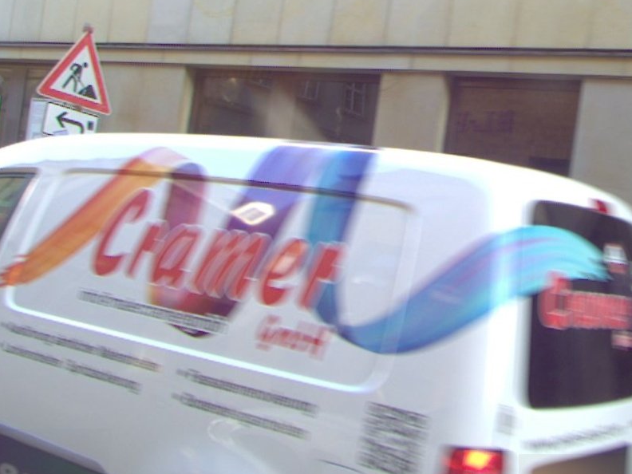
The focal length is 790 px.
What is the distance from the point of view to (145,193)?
301 cm

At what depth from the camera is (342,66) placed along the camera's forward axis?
6.86m

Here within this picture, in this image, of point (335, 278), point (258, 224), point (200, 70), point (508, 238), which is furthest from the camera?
point (200, 70)

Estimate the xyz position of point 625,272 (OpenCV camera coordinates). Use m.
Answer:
(0.99, 0.11, 2.41)

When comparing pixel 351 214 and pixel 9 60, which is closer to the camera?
pixel 351 214

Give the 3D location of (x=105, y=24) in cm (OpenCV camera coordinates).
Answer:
(-216, -217, 897)

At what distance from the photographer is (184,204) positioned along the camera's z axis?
2855mm

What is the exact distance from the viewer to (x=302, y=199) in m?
2.56

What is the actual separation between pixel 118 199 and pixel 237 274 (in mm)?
728

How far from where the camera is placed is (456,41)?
6.15 m

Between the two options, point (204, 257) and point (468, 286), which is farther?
point (204, 257)

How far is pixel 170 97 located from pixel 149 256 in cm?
570

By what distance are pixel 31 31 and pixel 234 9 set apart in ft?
10.5

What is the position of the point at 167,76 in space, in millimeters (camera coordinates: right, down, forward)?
(-1441, -1559, 8373)

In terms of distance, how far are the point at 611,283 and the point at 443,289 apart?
2.05 ft

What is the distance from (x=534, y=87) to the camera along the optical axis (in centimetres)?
580

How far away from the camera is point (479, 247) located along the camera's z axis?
2.12m

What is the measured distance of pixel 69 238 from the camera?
319cm

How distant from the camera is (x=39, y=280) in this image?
320 cm

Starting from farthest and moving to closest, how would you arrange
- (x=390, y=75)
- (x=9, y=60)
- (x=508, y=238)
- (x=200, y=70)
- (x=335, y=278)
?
(x=9, y=60)
(x=200, y=70)
(x=390, y=75)
(x=335, y=278)
(x=508, y=238)

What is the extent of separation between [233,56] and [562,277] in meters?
6.02

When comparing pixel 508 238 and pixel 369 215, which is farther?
pixel 369 215

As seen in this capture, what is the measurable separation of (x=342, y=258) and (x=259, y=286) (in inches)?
11.8
